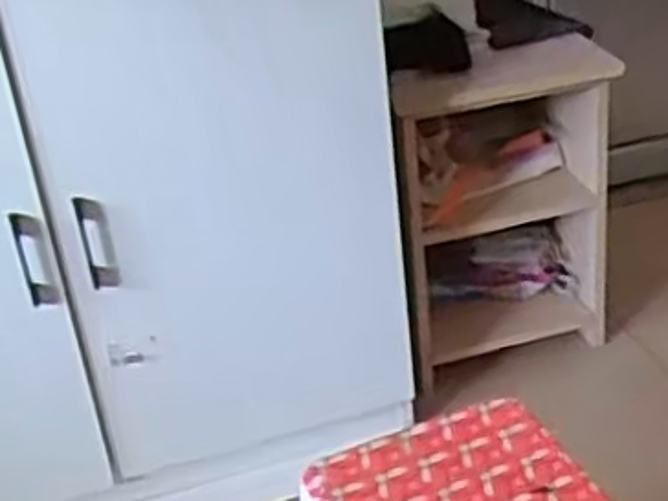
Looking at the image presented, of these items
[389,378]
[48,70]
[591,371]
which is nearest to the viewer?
[48,70]

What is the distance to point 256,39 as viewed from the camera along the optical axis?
4.119 ft

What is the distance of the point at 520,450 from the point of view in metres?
1.04

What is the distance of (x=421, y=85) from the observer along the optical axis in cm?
145.3

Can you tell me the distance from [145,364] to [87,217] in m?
0.21

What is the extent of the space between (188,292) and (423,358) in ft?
1.33

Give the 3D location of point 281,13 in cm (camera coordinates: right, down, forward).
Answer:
(-5.7, -26.6, 124.7)

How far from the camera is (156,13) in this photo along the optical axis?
1.20 meters

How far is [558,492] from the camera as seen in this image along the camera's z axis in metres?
0.99

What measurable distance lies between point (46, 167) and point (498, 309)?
74.3cm

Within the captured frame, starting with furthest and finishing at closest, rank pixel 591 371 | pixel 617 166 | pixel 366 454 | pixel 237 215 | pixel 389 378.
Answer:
1. pixel 617 166
2. pixel 591 371
3. pixel 389 378
4. pixel 237 215
5. pixel 366 454

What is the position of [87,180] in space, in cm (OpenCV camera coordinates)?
(-27.4, -7.9, 128.1)

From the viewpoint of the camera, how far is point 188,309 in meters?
1.39

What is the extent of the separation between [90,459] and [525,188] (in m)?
0.71

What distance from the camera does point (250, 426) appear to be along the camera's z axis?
4.874 feet

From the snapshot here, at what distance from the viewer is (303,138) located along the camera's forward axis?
1.38 m

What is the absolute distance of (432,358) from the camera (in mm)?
1614

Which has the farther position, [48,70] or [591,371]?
[591,371]

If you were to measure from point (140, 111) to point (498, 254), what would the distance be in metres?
0.63

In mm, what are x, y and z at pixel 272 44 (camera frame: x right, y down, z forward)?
(-69, -235, 1272)

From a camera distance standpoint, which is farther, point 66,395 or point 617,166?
point 617,166

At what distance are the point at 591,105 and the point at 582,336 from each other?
371 mm

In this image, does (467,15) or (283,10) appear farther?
(467,15)
